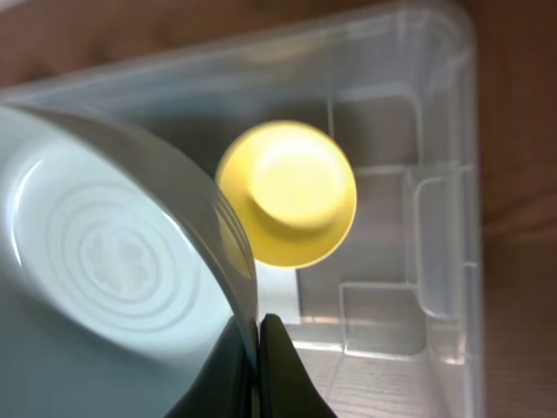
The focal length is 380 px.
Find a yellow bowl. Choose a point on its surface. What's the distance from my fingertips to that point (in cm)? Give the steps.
Where the fingertips would meet: at (249, 345), depth ≈ 9.5 cm
Yellow bowl: at (283, 175), depth ≈ 34.0 cm
Ahead = object depth - fingertip depth = 34.0 - 9.5 = 24.5 cm
Right of the fingertips ≈ 3.0 cm
Down from the fingertips ≈ -6.3 cm
Total distance = √(ahead² + right² + down²) = √(24.5² + 3.0² + (-6.3)²) = 25.5 cm
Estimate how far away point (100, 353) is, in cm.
14.3
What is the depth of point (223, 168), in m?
0.313
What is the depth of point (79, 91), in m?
0.275
